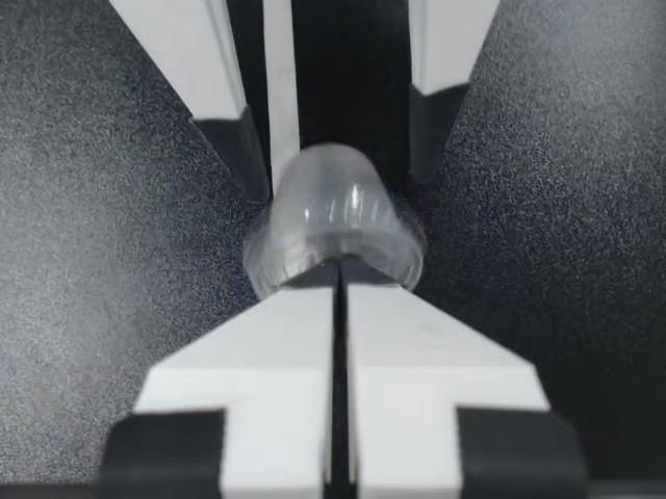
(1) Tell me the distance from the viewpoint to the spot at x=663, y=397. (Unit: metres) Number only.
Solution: 0.176
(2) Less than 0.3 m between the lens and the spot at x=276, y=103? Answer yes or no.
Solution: yes
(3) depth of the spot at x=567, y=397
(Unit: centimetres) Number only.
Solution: 17.7
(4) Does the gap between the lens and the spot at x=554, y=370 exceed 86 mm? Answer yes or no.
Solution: yes
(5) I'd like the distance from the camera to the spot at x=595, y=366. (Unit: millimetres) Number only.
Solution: 178
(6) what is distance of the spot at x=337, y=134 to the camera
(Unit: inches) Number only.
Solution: 7.6
